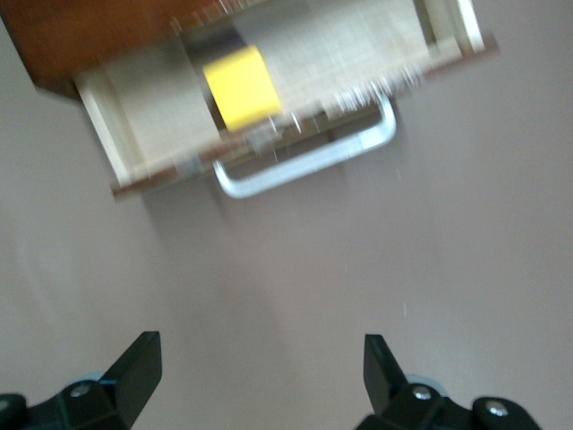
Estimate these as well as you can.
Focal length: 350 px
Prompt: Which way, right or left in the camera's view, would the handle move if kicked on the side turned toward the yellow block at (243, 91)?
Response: Right.

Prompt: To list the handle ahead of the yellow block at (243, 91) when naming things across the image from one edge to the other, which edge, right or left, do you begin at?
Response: Right.

